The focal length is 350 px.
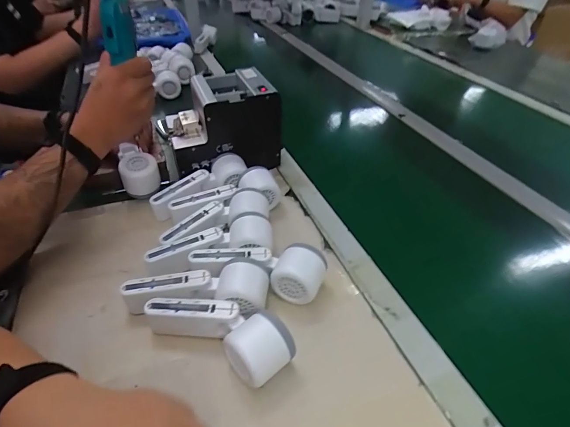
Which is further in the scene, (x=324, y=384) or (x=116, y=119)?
(x=116, y=119)

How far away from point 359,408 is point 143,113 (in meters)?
0.454

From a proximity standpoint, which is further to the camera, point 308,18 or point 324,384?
point 308,18

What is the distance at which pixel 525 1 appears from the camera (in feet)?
4.347

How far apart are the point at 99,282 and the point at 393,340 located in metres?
0.365

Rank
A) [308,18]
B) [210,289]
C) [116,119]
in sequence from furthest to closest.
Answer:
[308,18] → [116,119] → [210,289]

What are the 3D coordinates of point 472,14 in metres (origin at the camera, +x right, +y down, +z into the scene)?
(0.691, -0.737, 1.329)

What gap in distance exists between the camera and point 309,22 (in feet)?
4.463

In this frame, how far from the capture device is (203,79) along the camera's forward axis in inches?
22.53

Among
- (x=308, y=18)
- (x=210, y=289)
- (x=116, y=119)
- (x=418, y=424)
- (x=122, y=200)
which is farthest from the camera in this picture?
(x=308, y=18)

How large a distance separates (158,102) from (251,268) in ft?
1.929

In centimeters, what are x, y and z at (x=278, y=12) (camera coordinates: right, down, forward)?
(-2.7, -74.2, 128.9)

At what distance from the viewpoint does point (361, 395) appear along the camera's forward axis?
34.8cm

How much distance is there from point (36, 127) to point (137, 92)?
0.267m

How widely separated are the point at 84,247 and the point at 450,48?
1553mm

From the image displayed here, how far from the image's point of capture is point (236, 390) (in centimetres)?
35.0

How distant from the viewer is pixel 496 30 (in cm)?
115.1

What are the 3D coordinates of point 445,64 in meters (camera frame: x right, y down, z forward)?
(0.492, -0.461, 1.108)

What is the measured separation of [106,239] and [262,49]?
1.355 metres

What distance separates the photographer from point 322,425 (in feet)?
1.064

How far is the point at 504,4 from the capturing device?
52.39 inches

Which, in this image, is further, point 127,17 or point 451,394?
point 127,17

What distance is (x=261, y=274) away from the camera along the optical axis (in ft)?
1.341
